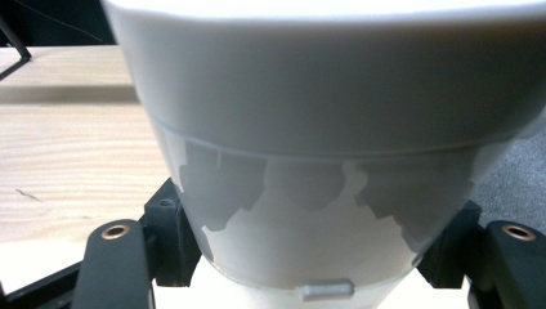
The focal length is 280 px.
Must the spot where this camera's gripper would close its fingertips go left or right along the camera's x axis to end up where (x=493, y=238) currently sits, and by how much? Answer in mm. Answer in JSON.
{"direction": "right", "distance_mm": 42}

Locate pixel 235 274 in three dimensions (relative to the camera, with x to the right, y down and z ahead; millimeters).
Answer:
(-10, 31, 72)

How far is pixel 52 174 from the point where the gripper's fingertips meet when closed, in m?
0.285

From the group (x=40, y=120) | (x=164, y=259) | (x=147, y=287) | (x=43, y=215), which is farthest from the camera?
(x=40, y=120)

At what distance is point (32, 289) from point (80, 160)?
27.7 cm

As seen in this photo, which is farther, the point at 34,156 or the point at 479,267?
the point at 34,156

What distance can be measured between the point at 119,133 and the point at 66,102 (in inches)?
4.41

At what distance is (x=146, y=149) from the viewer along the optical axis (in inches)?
11.73

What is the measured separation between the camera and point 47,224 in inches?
9.35

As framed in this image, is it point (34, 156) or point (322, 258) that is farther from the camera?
point (34, 156)

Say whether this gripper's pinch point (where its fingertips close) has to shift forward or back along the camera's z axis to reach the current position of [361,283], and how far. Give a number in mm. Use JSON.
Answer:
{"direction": "back", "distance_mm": 45}

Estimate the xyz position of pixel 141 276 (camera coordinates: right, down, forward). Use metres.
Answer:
(-0.026, 0.024, 0.054)

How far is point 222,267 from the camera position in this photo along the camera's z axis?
0.074 meters

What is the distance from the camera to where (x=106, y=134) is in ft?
1.042

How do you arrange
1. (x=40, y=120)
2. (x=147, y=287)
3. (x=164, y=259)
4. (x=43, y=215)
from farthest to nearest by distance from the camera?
(x=40, y=120)
(x=43, y=215)
(x=164, y=259)
(x=147, y=287)

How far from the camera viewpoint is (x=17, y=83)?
0.402 meters

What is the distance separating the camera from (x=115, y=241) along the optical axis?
0.063 metres

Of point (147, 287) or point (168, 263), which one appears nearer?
point (147, 287)

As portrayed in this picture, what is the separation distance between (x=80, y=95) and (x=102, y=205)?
201 mm

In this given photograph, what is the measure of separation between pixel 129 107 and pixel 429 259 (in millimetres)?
364

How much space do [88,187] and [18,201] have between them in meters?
0.061

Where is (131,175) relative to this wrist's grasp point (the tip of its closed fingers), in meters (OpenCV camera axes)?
(-0.146, 0.014, 0.160)

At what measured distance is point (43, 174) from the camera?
280 mm

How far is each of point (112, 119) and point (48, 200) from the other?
11.7cm

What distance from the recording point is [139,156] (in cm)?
29.1

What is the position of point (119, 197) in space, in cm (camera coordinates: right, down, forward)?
(-14.0, 4.0, 25.4)

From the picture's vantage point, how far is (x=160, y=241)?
75 mm
